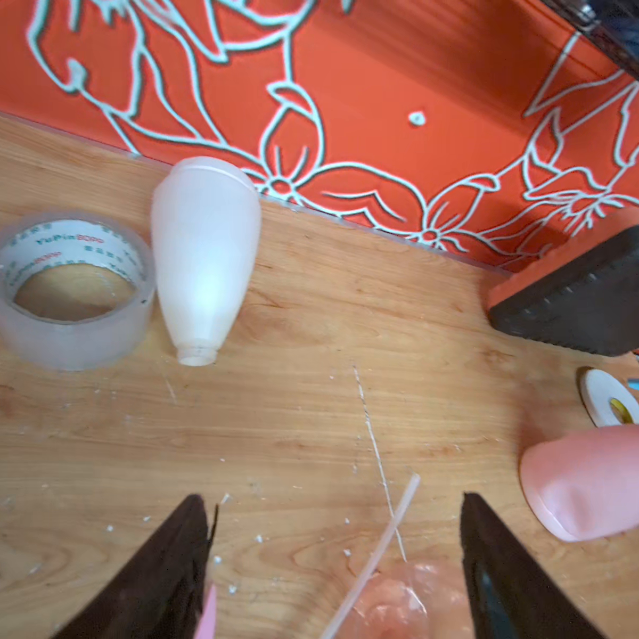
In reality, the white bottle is 70mm wide.
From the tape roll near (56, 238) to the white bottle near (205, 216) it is 103mm.
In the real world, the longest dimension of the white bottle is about 147mm.
